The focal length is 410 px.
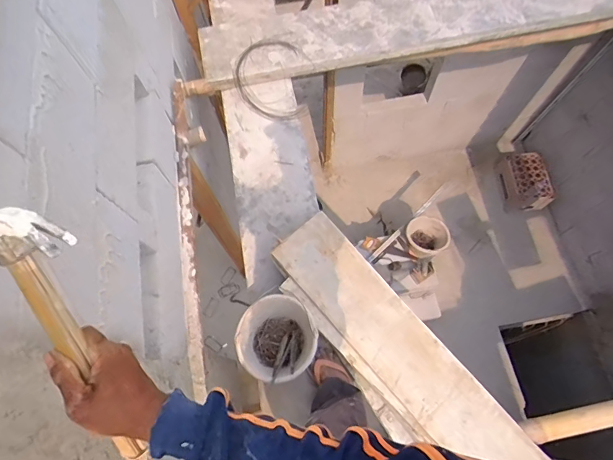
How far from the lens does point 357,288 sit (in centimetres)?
139.6

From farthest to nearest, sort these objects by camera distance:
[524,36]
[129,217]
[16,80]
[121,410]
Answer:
[524,36], [129,217], [16,80], [121,410]

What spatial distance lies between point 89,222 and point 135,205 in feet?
0.88

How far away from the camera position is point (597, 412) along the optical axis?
58.49 inches

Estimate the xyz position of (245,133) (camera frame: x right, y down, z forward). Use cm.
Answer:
(-26.1, -41.0, 174.5)

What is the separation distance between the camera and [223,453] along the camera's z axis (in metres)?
0.40

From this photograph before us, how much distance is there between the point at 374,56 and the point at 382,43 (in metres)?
0.08

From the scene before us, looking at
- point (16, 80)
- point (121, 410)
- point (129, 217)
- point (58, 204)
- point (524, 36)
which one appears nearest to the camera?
point (121, 410)

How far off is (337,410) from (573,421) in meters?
1.03

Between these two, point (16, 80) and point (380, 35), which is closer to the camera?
point (16, 80)

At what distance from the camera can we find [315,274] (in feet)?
4.57

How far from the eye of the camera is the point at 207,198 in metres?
2.10

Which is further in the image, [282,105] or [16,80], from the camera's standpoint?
[282,105]

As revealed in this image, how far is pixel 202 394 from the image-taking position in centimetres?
118.4

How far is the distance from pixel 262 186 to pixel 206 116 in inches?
52.50

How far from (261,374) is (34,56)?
0.96m

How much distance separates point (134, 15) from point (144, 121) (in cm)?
34.2

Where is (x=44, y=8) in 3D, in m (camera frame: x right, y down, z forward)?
(-0.473, -0.399, 0.734)

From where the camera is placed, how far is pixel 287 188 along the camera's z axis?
1.63 meters

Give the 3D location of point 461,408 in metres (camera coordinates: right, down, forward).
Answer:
(0.499, 0.576, 1.343)

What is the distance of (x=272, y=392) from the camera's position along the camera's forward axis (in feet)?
4.66

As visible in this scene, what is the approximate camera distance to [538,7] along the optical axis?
6.433 ft

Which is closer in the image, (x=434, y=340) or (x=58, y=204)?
(x=58, y=204)
